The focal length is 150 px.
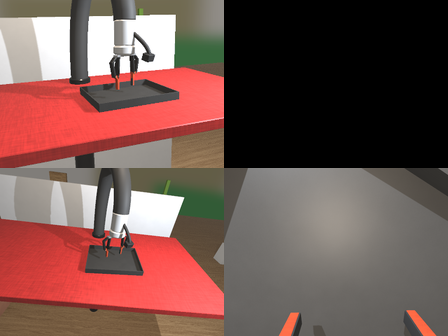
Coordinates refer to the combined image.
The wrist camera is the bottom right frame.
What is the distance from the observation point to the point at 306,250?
12.1cm

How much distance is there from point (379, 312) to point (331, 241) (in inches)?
3.29

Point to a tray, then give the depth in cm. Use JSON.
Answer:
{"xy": [335, 250], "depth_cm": 12.2}

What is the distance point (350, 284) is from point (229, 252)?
105 mm

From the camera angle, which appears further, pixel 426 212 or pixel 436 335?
pixel 436 335

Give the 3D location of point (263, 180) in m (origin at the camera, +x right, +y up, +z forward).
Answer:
(-0.052, 0.052, 0.106)

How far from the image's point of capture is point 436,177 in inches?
3.83

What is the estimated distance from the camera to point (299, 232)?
0.385 feet

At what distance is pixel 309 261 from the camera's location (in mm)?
124

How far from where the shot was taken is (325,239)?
120mm

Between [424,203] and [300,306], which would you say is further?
[300,306]

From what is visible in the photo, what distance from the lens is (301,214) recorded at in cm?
11.3

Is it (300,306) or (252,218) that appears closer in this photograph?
(252,218)

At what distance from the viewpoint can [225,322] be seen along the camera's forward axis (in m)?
0.138

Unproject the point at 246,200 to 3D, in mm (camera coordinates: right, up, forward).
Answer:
(-67, 38, 109)

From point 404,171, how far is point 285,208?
0.093 metres

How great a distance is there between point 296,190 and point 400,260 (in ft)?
0.334

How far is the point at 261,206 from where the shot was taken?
0.363 feet
